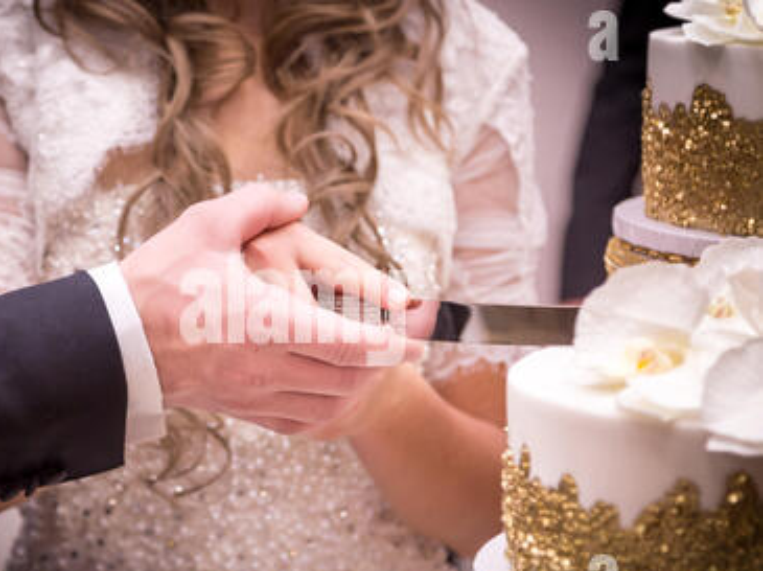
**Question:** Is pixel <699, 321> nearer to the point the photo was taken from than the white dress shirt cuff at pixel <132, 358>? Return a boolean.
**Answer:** True

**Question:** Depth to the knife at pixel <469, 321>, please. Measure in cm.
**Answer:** 95.4 cm.

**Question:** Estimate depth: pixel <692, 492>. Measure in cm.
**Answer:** 87.0 cm.

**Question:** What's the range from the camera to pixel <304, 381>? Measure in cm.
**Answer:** 105.5 cm.

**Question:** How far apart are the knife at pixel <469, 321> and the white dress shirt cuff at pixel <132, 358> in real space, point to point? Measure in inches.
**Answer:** 8.1 in.

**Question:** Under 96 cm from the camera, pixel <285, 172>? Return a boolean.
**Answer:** False

